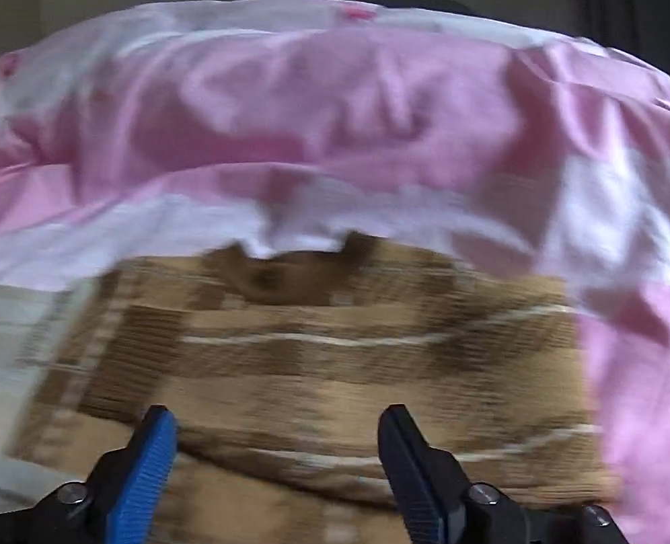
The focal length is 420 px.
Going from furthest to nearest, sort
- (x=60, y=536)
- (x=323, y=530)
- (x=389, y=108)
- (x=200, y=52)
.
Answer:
(x=200, y=52) → (x=389, y=108) → (x=323, y=530) → (x=60, y=536)

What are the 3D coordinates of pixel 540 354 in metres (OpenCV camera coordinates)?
(0.118, 0.044, 0.212)

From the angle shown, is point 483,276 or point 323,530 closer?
point 323,530

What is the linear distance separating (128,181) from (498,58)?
17.41 inches

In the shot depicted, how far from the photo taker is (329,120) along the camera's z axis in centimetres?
36.5

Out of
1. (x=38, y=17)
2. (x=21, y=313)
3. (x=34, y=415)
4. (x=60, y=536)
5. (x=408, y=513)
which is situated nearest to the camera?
(x=60, y=536)

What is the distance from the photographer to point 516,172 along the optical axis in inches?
12.42

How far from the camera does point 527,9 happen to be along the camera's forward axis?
1789 mm

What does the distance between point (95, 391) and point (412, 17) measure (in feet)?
1.899

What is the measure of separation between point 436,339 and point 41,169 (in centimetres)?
52.5

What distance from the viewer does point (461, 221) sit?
12.59 inches

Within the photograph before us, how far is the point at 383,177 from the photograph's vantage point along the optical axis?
13.01 inches

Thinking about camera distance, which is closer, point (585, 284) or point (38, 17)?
point (585, 284)

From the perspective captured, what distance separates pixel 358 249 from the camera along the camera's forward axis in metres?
0.305

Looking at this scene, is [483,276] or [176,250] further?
[176,250]

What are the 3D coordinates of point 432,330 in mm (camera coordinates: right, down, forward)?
(59, 34, 242)

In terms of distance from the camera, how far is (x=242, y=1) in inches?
20.50

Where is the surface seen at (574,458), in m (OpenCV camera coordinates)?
(0.122, 0.088, 0.166)

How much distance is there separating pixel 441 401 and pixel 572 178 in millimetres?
206

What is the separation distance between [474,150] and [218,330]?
0.246 m

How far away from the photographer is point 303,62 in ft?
1.289

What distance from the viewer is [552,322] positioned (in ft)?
0.734

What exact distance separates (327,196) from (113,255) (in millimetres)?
195
